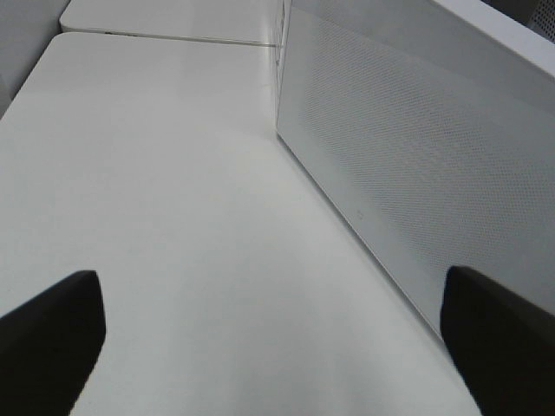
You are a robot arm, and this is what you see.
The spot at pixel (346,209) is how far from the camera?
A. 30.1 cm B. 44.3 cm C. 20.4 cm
B
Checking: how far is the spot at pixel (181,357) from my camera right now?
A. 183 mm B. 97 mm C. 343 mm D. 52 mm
C
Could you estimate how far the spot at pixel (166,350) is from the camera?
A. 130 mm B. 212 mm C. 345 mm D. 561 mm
C
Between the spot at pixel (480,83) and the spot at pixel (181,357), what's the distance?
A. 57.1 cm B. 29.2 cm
B
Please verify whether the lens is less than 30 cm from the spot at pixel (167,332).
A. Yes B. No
B
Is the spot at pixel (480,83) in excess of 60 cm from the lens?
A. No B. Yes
A
